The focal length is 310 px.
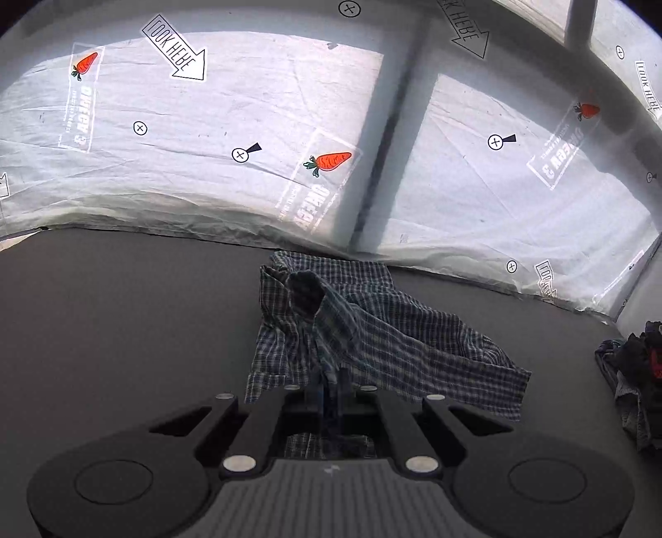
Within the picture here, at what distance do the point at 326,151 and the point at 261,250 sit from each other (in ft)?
0.64

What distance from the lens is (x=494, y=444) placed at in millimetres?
61

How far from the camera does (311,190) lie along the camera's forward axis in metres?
0.48

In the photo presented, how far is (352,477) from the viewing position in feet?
0.18

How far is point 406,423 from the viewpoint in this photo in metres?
0.08

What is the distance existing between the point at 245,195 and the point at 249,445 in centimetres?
48.8

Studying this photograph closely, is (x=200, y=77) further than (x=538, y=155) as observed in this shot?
No

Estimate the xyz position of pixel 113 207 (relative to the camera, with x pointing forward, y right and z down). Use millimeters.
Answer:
(463, -410, -176)

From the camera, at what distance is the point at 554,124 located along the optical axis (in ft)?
1.16

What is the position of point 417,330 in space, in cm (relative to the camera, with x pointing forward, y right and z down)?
(41.9, 12.0, 4.2)

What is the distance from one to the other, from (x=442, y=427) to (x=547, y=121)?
21.12 inches

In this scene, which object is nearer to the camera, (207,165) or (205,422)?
(205,422)

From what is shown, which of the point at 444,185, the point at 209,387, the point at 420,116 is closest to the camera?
the point at 209,387

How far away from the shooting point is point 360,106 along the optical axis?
0.38 metres

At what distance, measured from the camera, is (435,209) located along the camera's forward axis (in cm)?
49.0

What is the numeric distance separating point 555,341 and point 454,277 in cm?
26.5

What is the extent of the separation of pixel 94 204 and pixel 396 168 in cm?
55.8

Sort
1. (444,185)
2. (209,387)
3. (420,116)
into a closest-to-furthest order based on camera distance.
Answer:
(209,387)
(420,116)
(444,185)

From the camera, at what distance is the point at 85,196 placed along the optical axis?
44.0 cm

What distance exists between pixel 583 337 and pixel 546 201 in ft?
1.16

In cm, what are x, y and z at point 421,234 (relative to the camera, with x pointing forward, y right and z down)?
(52.3, 15.9, -11.7)

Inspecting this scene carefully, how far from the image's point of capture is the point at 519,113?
1.154 feet

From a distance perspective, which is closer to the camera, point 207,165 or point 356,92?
point 356,92
